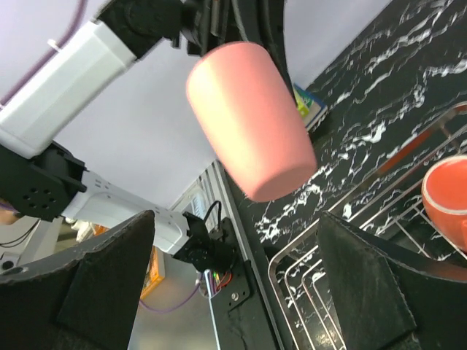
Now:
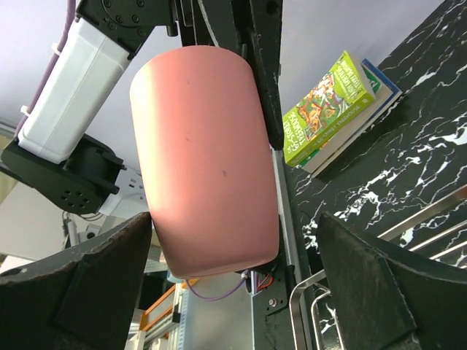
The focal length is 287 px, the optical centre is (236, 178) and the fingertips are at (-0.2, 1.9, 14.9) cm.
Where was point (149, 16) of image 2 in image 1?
[162, 28]
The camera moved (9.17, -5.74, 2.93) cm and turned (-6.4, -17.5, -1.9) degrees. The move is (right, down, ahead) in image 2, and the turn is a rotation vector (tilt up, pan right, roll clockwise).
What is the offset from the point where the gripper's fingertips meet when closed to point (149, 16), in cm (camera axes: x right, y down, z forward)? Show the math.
Match in image 1: (162, 28)
Lens distortion: small
With the camera's turn undone = (162, 28) rotated by (6.4, 17.5, 1.9) degrees = (255, -11)
Parallax in x = 255 - 149 = 106 px
Pixels from centre = 255 - 236 = 19 px
Depth = (focal length · move right - pixels from centre · move ahead) / parallax = (287 · 9.17 - 19 · 2.93) / 106 = (2631.79 - 55.67) / 106 = 2576.12 / 106 = 24.3 cm
Right of the camera ≈ -7.4 cm
Down from the camera ≈ -13.9 cm
Offset = (right, down, depth) - fingertips = (-7.4, -13.9, 24.3) - (-0.2, 1.9, 14.9) = (-7.2, -15.8, 9.4) cm
Would the fingertips close on that exact spot? no
